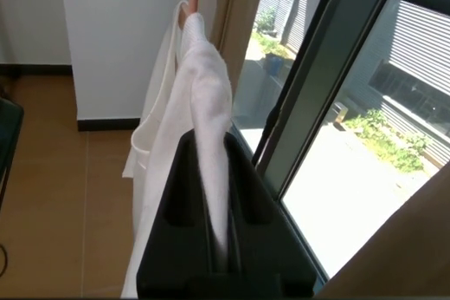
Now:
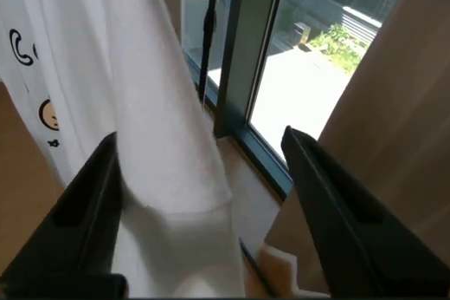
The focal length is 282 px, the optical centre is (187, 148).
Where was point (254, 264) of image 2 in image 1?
out of view
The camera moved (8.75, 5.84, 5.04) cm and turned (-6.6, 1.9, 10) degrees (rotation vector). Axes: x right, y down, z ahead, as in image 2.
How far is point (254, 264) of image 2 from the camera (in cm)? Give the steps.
Match in image 1: out of view, so can't triangulate
Depth by eye ~ 114.3 cm
